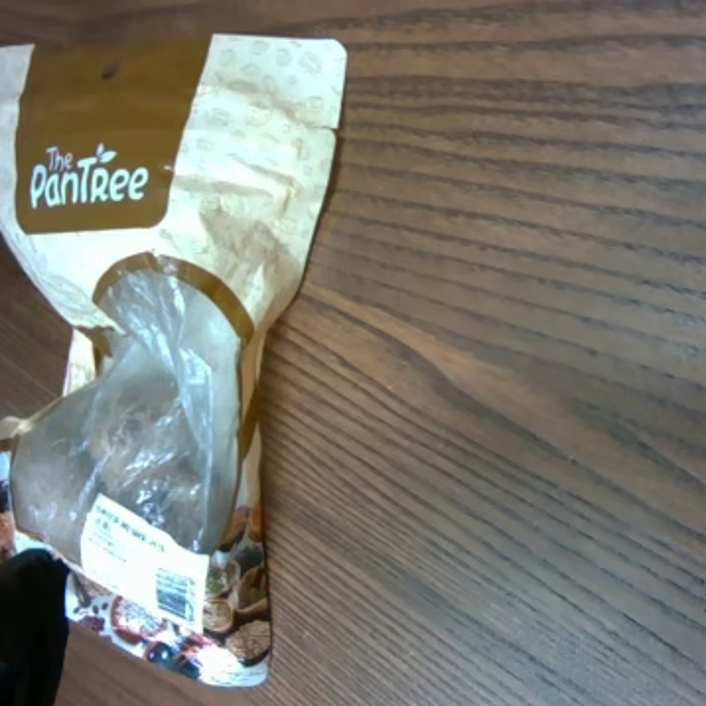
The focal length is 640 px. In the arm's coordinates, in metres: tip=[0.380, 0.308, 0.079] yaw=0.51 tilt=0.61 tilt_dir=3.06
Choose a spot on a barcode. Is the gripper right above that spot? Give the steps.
Barcode: at (176, 584)
Spot straight below the gripper: (568, 454)
Gap right in the image ≈ -0.123 m
Gap up in the image ≈ -0.055 m
Image right, in the arm's axes = (cos(yaw), sin(yaw)) = (cos(0.51), sin(0.51)) = (0.873, 0.488)
Image up, in the arm's axes = (-sin(yaw), cos(yaw)) = (-0.488, 0.873)
Move = gap right × image right + gap up × image up = -0.123 × (0.873, 0.488) + (-0.055) × (-0.488, 0.873) = (-0.081, -0.108) m
Goal = tip + move = (0.380, 0.308) + (-0.081, -0.108) = (0.299, 0.200) m
Distance to move = √((-0.081)² + (-0.108)²) = 0.135 m
Lined up (within 0.02 m)? 0.135 ≥ 0.02, so no
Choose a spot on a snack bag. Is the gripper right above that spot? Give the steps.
Snack bag: at (144, 150)
Spot straight below the gripper: (568, 454)
Gap right in the image ≈ -0.120 m
Gap up in the image ≈ 0.084 m
Image right, in the arm's axes = (cos(yaw), sin(yaw)) = (cos(0.51), sin(0.51)) = (0.873, 0.488)
Image up, in the arm's axes = (-sin(yaw), cos(yaw)) = (-0.488, 0.873)
Move = gap right × image right + gap up × image up = -0.120 × (0.873, 0.488) + 0.084 × (-0.488, 0.873) = (-0.146, 0.015) m
Goal = tip + move = (0.380, 0.308) + (-0.146, 0.015) = (0.234, 0.323) m
Distance to move = √((-0.146)² + 0.015²) = 0.147 m
Lined up (within 0.02 m)? 0.147 ≥ 0.02, so no
